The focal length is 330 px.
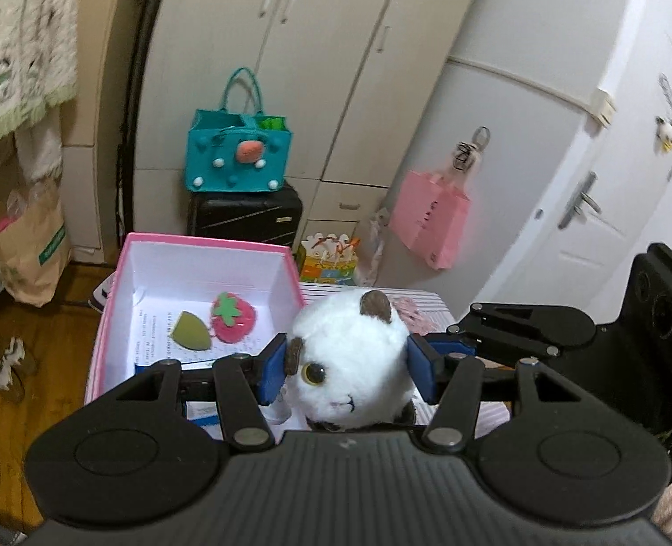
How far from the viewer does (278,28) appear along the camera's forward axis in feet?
2.574

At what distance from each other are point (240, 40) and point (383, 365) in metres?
1.011

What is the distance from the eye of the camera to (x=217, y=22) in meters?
0.700

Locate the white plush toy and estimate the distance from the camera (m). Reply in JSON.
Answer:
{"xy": [351, 363], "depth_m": 0.135}

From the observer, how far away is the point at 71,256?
1.069 metres

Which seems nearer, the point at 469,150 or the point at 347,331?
the point at 347,331

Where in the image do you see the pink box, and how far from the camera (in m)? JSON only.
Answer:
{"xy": [201, 252], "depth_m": 0.380}

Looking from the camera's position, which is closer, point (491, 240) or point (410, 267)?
point (491, 240)

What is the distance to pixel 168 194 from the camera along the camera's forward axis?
3.349 feet

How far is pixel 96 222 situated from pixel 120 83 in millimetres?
541

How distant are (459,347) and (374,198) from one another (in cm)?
132.3

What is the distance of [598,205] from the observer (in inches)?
34.45

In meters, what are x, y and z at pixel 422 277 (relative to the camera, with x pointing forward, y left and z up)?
(1.261, -0.336, -0.018)

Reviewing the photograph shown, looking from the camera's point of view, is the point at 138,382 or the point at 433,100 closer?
the point at 138,382

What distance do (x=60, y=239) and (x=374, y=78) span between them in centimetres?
123.9

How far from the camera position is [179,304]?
1.355ft

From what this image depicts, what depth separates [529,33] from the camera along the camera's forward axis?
73.5cm

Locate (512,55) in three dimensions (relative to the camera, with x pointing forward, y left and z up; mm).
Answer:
(821, -599, 741)

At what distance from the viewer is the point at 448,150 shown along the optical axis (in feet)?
3.715
